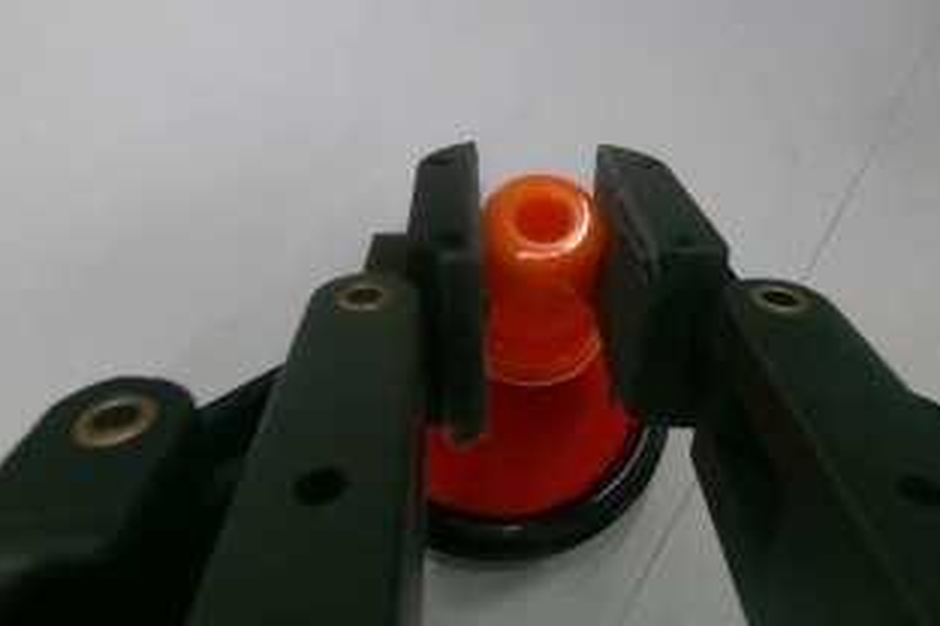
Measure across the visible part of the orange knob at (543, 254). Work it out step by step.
Actual span ≈ 3.4 cm
Edges: (543, 176), (543, 383)
Span in the image = 383 - 176 = 207 px
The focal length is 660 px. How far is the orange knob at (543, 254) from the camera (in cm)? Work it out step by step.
Depth = focal length · actual span / span in the image = 660 · 3.4 / 207 = 10.8 cm
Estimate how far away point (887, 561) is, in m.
0.044
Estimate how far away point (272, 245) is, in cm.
15.0
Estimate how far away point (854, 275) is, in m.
0.164
